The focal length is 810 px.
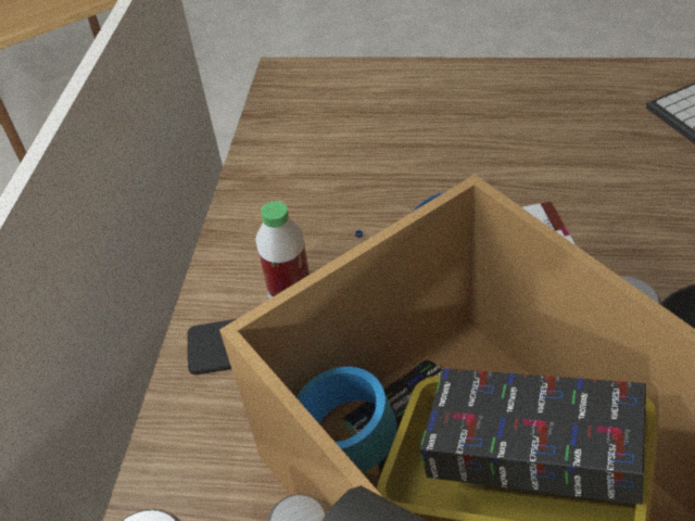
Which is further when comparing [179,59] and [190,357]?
[179,59]

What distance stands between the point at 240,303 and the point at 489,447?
44.7 cm

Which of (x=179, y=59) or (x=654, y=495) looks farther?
(x=179, y=59)

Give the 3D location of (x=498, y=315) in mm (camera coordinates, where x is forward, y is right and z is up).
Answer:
(888, 167, -60)

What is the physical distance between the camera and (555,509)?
0.67m

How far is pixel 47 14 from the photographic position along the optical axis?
203.0 centimetres

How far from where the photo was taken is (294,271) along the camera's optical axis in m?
0.95

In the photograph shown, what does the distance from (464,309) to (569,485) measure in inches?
12.86

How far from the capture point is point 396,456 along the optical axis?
2.377 ft

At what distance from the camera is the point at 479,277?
88.1cm

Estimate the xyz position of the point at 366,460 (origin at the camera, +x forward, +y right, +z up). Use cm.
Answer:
(75.3, 1.8, -18.7)

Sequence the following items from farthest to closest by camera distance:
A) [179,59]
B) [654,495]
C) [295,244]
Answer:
1. [179,59]
2. [295,244]
3. [654,495]

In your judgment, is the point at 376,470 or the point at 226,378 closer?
the point at 376,470

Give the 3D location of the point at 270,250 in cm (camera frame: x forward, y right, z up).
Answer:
(92.3, -8.7, 1.2)

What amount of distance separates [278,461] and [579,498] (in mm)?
282

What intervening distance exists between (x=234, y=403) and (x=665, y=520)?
0.46m

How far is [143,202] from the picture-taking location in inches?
47.50

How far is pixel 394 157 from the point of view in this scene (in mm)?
1173

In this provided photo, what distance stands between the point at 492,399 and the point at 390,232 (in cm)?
18.3

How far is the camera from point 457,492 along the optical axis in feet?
2.34

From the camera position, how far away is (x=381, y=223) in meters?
1.08

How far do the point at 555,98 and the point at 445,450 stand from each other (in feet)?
2.46

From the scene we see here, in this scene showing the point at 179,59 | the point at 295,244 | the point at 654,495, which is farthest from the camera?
the point at 179,59
